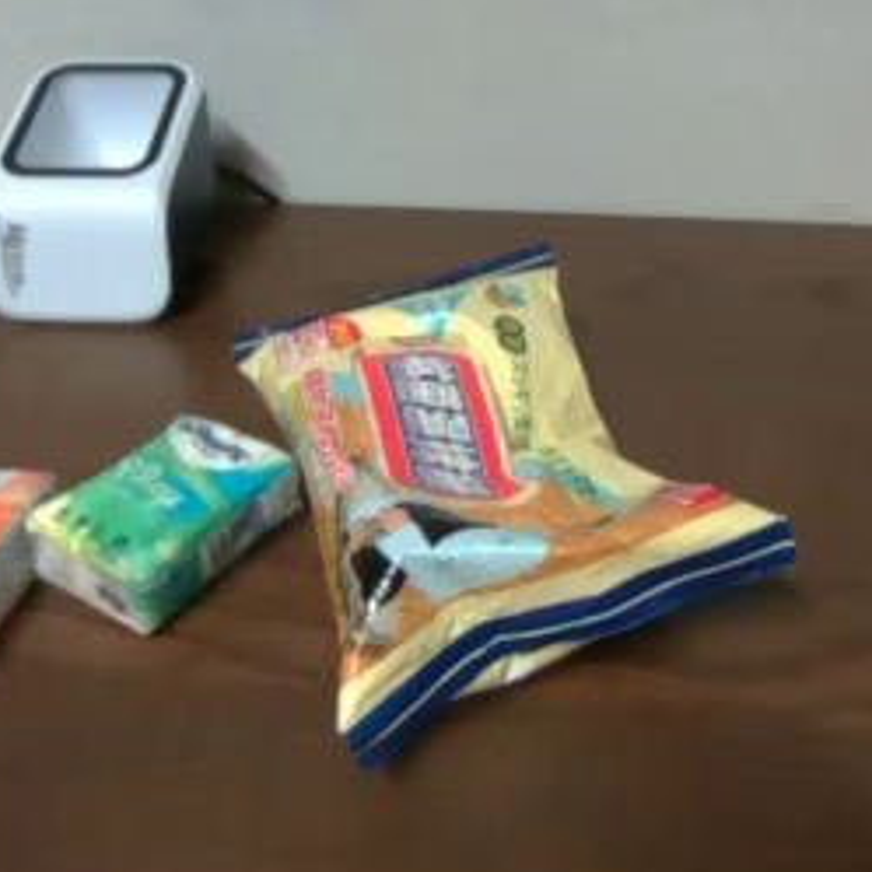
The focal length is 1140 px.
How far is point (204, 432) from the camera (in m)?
0.379
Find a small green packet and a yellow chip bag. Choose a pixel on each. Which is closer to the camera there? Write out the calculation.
Small green packet: pixel (159, 520), depth ~ 33.9 cm
Yellow chip bag: pixel (509, 548), depth ~ 29.3 cm
Depths: 29.3 < 33.9
Closer to the camera: yellow chip bag
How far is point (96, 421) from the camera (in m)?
0.441
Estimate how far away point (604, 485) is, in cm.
34.8
